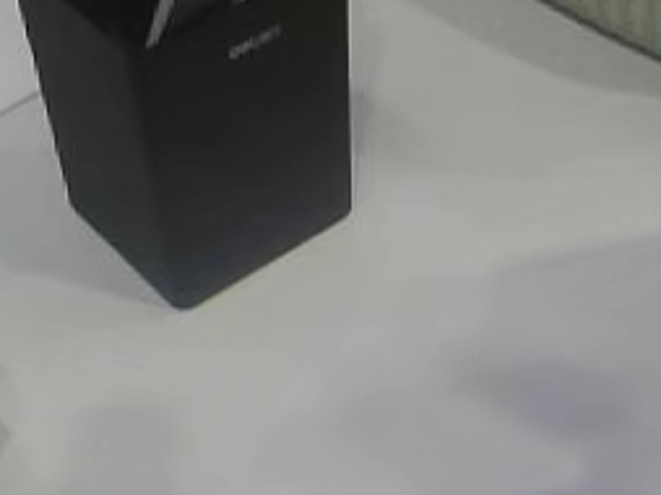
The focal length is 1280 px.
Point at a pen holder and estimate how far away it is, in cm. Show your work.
Pixel: (201, 147)
Edge pixels: (48, 116), (348, 40)
Size in pixels = sqrt((348 - 48)^2 + (116 - 40)^2) = 309 px
Actual size ≈ 10.1 cm
Depth = focal length * actual size / size in pixels = 1280 * 10.1 / 309 = 41.8 cm
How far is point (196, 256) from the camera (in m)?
0.411
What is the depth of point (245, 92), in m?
0.376
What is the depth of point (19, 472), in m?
0.395
